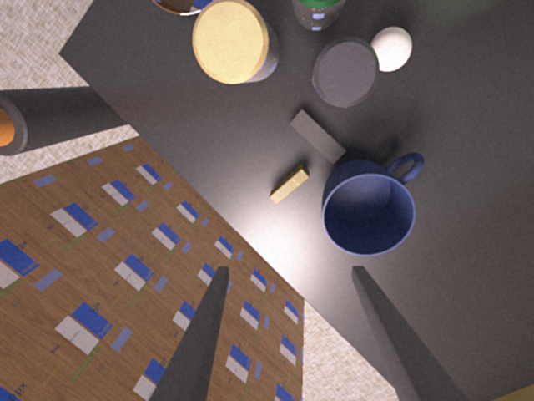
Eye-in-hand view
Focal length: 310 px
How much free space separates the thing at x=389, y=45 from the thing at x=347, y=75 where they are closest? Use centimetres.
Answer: 1.3 centimetres
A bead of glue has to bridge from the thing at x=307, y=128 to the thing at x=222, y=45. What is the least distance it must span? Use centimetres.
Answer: 5.6 centimetres
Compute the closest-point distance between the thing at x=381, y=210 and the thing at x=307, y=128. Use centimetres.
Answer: 0.8 centimetres
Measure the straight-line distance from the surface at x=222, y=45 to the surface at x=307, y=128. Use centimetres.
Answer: 15.7 centimetres
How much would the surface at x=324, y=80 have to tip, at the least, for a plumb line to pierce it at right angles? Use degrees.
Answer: 1°
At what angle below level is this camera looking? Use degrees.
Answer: 67°
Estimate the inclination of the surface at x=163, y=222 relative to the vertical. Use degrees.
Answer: 0°
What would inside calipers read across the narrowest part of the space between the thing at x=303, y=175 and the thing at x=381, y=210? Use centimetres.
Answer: 2.3 centimetres
